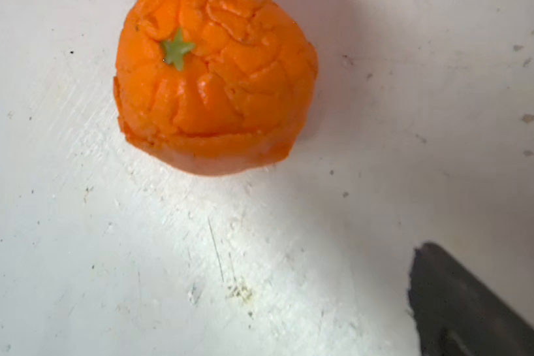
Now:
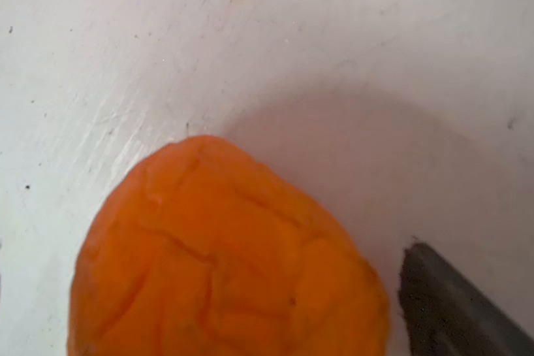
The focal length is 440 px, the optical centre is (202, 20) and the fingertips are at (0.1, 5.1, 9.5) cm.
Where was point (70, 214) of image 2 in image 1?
[103, 68]
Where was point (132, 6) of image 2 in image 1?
out of view
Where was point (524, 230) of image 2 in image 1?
[414, 44]
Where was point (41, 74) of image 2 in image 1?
out of view
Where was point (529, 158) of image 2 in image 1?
out of view
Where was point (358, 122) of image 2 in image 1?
out of view
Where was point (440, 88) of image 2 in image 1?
out of view
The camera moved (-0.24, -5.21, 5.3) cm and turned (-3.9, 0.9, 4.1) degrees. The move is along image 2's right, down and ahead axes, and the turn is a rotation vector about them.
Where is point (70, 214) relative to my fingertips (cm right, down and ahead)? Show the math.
In image 1: (103, 68)
Lens distortion: small
With the camera's turn undone = (103, 68) rotated by (3.9, -0.9, -4.1) degrees = (99, 45)
Shift in y = 45 - 214 = -169 px
Pixels from centre = 45 - 20 = 25 px
Depth = (focal length * move down - pixels from centre * move ahead) / shift = (440 * (-5.21) - 25 * 5.3) / (-169) = (-2292.4 - 132.5) / (-169) = -2424.9 / (-169) = 14.3 cm
Right of the camera ≈ -4.3 cm
Down from the camera ≈ 5.9 cm
Offset = (right, down, depth) - fingertips = (-4.3, 5.9, 14.3) - (0.1, 5.1, 9.5) = (-4.4, 0.8, 4.8) cm
Is that point where the fingertips would close? no
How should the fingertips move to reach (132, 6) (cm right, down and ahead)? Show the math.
In image 1: out of view, so can't triangulate
Depth by eye ≈ 14.7 cm
Right of the camera = (x - centre x) * depth / focal length = (132 - 202) * 14.7 / 440 = -2.3 cm
Down from the camera = (y - centre y) * depth / focal length = (6 - 20) * 14.7 / 440 = -0.5 cm
Offset = (right, down, depth) - fingertips = (-2.3, -0.5, 14.7) - (0.1, 5.1, 9.5) = (-2.4, -5.6, 5.2) cm
Is that point where the fingertips would close? no
